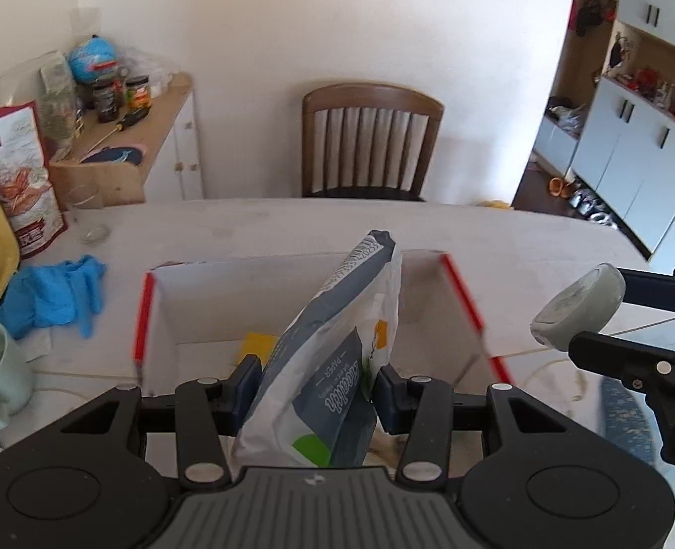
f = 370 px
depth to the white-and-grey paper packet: 11 cm.
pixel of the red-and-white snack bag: [6, 167]
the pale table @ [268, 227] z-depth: 53 cm.
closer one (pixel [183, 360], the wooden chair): Pixel [183, 360].
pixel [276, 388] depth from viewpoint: 10 cm.
